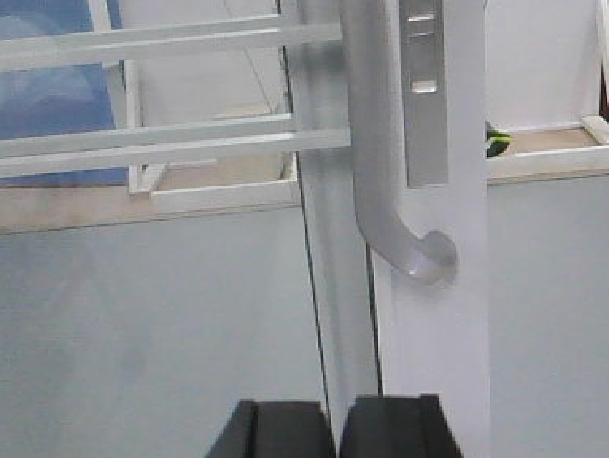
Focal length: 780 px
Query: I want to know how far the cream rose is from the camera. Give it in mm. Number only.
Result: not in this picture
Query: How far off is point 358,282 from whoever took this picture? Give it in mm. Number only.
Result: 515
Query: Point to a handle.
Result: 385,161
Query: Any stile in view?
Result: yes
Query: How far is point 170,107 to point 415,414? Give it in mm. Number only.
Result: 426
